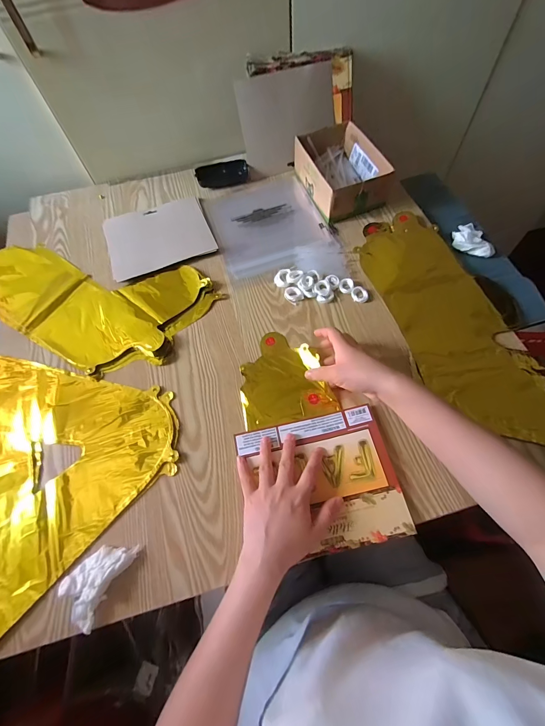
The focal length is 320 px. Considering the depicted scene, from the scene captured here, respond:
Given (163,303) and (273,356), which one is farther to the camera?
(163,303)

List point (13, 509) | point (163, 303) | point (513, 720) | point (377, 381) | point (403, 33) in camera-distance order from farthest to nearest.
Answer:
point (403, 33) > point (163, 303) > point (13, 509) > point (377, 381) > point (513, 720)

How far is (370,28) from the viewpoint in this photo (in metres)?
0.642

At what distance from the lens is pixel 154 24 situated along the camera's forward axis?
54.3 centimetres

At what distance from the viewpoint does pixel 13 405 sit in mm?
492

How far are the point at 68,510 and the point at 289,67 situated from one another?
82.9 centimetres

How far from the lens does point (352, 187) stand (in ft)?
1.917

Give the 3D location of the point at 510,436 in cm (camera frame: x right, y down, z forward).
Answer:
(31.7, 9.7, 43.0)

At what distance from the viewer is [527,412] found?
439 mm

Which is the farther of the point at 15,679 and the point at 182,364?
the point at 15,679

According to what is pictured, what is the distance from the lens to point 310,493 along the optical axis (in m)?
0.387

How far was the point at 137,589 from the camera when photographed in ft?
1.232

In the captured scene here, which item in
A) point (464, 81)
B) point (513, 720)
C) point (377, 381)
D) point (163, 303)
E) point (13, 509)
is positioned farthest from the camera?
point (464, 81)

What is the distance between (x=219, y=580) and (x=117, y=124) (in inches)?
29.51

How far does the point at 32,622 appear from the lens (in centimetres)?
37.2

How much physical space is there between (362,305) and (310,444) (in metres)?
0.251

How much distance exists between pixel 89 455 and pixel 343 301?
45.0 centimetres

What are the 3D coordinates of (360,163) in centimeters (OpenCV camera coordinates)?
(17.9, -40.5, 65.7)

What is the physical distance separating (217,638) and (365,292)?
1.621ft

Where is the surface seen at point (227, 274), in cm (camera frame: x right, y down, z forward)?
(-8.1, -16.1, 58.6)

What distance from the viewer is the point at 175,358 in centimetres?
51.8

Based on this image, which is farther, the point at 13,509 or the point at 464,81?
the point at 464,81

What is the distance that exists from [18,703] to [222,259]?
1.201 metres
